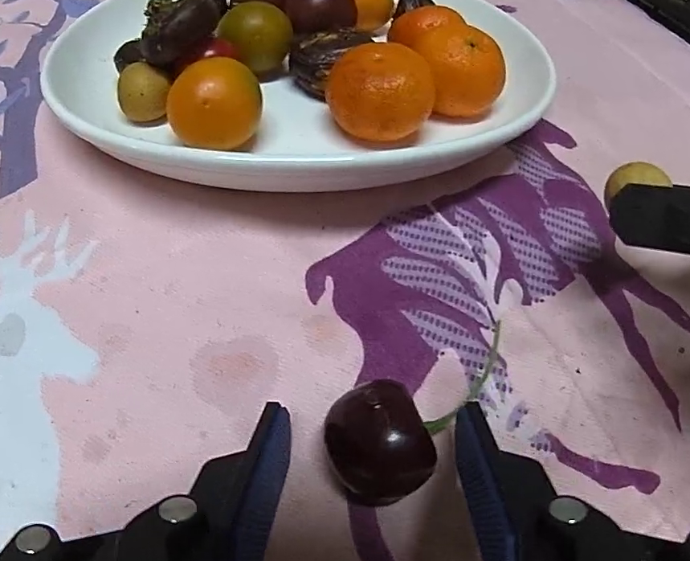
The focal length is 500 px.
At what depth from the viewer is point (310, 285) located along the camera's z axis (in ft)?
0.53

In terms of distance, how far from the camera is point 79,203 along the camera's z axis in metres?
0.17

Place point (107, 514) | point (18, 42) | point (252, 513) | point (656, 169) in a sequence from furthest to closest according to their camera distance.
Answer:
1. point (18, 42)
2. point (656, 169)
3. point (107, 514)
4. point (252, 513)

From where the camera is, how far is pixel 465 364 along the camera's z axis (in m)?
0.15

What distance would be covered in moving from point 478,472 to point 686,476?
8.8 cm

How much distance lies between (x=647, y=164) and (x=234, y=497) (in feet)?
0.51

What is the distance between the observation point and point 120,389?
0.13m

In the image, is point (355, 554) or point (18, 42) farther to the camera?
point (18, 42)

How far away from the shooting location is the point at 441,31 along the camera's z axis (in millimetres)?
193

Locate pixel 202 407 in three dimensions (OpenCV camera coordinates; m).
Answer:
(-0.040, 0.035, 0.132)

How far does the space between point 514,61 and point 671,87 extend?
0.16m

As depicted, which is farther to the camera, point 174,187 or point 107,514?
point 174,187

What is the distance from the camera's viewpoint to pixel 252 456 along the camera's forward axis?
0.10 metres

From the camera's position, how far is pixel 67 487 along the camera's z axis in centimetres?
11.1

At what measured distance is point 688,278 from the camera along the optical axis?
177mm

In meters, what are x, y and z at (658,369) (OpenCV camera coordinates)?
(0.111, 0.031, 0.148)

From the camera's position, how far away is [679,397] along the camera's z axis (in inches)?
5.54

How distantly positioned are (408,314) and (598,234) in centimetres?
9.7

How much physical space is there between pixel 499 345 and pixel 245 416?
0.08 metres

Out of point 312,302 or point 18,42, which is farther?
point 18,42

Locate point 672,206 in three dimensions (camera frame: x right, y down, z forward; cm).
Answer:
(8.8, -2.1, 11.2)

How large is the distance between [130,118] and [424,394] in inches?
6.46

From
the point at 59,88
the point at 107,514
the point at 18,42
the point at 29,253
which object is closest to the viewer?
the point at 107,514
